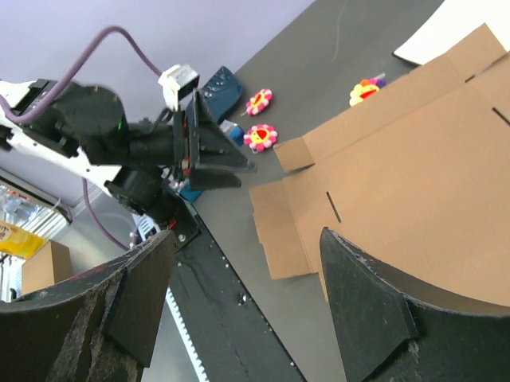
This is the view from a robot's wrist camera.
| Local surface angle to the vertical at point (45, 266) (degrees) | 89 |
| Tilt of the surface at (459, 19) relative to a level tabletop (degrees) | 1 |
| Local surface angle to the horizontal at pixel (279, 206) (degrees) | 23 |
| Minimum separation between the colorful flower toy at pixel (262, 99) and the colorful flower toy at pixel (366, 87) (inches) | 6.9 |
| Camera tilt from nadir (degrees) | 42 |
